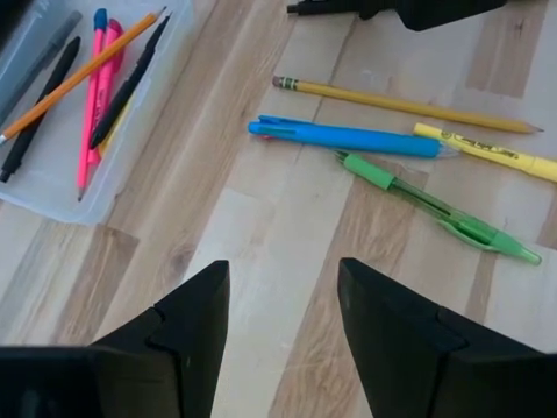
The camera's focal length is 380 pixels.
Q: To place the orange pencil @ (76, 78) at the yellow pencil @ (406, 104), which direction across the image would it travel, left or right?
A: right
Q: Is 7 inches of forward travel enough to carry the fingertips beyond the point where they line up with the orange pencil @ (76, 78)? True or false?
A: False
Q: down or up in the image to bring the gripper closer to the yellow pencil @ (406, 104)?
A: up
